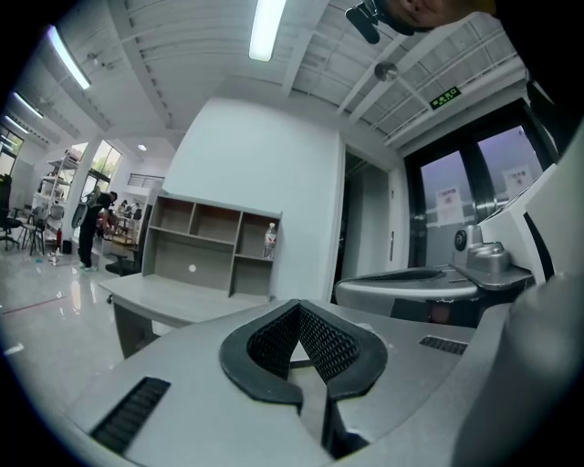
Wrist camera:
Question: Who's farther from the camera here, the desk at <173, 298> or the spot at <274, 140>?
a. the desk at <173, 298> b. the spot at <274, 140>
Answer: b

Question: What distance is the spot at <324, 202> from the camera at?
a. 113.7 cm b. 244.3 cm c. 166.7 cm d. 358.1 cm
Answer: a

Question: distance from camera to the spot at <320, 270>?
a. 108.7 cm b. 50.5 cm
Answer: a

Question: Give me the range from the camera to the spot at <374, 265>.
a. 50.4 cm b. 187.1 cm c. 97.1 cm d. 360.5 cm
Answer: b

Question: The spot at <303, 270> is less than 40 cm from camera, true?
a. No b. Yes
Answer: a

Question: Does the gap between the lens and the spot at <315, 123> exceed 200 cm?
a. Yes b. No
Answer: b

